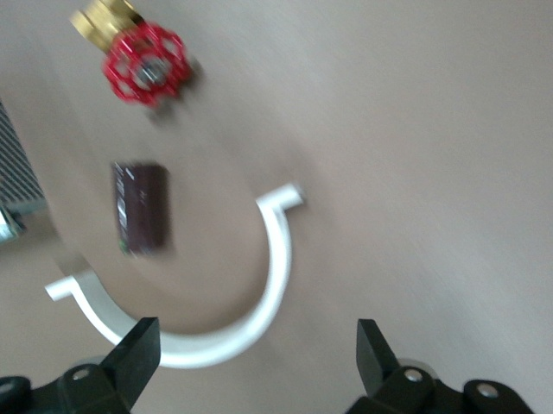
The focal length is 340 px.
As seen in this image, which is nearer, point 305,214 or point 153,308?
point 305,214

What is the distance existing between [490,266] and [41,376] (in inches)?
14.42

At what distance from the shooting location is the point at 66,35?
9.20 inches

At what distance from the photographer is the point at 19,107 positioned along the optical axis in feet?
0.814

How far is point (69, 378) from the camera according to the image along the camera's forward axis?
10.2cm

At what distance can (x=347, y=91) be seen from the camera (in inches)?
8.38

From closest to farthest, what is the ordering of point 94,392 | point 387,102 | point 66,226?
point 94,392
point 387,102
point 66,226

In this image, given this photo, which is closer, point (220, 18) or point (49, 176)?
point (220, 18)

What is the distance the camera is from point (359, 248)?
228mm

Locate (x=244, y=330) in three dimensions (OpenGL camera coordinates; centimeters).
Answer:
(-2.3, -8.2, -22.8)

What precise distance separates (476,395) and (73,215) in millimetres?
274

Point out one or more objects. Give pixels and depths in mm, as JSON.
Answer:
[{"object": "white C-shaped clamp", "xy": [275, 260], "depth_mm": 213}, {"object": "red-handled brass valve", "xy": [143, 65], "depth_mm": 191}, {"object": "dark maroon capacitor", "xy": [140, 210], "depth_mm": 223}]

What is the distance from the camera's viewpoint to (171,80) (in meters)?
0.212

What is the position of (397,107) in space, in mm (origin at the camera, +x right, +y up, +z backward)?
(74, 65, -210)

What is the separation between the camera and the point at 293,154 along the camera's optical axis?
0.736ft

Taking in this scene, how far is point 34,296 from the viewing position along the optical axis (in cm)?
27.4

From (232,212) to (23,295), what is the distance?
19.6cm

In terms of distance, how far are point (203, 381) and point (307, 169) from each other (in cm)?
18.6
